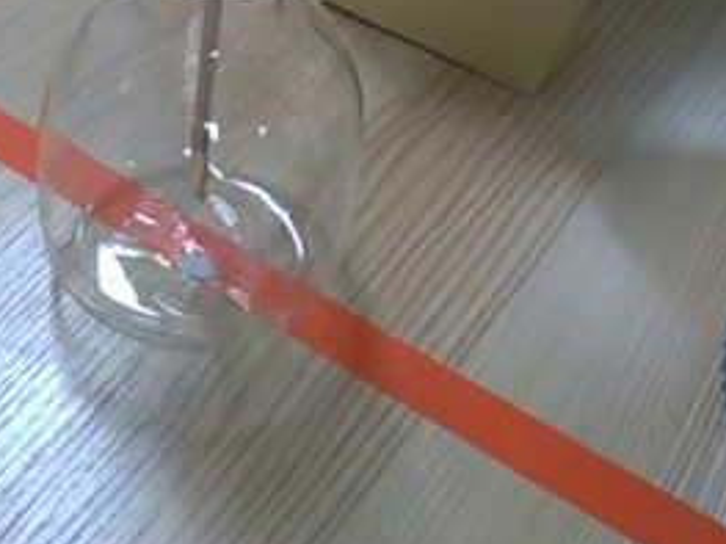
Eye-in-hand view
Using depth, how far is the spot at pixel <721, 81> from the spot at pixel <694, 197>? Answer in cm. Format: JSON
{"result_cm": 7.1}
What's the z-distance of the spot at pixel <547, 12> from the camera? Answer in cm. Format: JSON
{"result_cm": 40.1}
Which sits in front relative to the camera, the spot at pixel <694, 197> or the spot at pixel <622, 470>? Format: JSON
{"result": "spot at pixel <622, 470>"}
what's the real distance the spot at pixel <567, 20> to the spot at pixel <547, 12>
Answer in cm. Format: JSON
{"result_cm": 0.7}
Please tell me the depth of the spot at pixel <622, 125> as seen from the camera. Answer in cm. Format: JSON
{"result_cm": 42.2}
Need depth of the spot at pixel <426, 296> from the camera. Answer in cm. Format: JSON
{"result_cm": 35.4}
